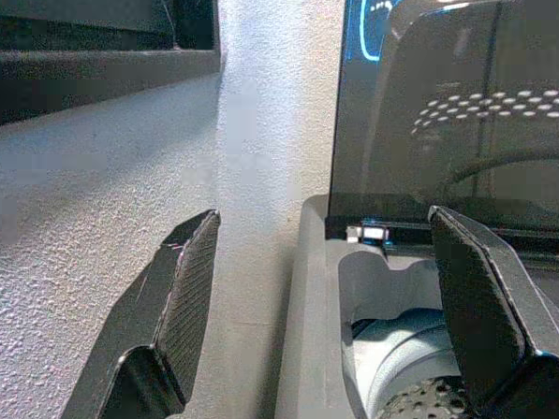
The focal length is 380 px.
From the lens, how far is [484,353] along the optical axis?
7.4cm

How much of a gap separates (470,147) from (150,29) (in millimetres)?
329

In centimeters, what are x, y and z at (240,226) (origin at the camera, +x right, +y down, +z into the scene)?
(-6.2, 2.6, 60.0)

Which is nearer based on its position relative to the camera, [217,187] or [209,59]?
[209,59]

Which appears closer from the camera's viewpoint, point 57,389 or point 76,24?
point 57,389

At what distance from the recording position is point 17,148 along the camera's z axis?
0.556 feet

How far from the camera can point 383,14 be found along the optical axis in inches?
13.05

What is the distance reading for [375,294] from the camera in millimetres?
392

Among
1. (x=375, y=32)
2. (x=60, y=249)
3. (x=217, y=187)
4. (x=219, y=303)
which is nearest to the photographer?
(x=60, y=249)

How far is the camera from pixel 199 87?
1.374 ft

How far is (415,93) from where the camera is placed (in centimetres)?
35.6

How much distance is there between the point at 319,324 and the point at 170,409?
209 millimetres

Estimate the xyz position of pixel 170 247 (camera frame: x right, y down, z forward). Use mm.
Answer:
(-25, 9, 86)

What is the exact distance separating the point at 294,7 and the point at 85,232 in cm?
39.4

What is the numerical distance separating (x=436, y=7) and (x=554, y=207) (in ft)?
0.81

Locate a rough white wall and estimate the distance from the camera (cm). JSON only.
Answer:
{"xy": [109, 233], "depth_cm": 25.0}

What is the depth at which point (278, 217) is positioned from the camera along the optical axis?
0.60 meters

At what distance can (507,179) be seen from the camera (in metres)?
0.39
